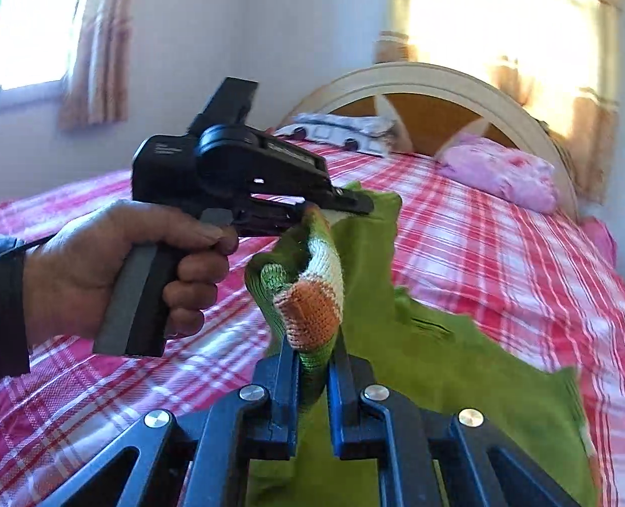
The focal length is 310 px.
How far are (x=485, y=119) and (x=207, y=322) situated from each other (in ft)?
5.49

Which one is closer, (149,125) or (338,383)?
(338,383)

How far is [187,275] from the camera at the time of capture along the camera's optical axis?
0.522 feet

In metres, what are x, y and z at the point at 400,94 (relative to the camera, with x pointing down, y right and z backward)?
(-0.902, 0.501, -1.545)

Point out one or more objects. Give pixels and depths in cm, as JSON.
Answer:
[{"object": "bed", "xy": [507, 259], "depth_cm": 55.4}, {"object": "garment", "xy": [432, 389], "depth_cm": 25.0}, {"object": "pink pillow", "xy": [502, 171], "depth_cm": 110.0}, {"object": "headboard", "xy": [432, 78], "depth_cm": 142.1}]

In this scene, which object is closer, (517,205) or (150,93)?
(517,205)

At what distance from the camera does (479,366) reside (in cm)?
28.0

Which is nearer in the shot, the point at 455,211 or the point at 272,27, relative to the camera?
the point at 455,211

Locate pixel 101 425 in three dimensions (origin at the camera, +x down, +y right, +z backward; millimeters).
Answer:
(138, -167, -174)

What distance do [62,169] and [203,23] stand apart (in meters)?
1.23

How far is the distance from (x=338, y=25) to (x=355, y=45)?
0.611ft

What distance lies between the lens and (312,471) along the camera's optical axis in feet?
0.57

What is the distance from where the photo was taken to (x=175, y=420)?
0.07 meters

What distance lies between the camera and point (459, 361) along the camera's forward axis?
0.947 ft

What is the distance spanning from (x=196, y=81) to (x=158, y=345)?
6.538 ft

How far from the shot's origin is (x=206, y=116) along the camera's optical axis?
15.6 cm

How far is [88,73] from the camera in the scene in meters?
1.04

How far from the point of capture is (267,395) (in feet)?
0.25
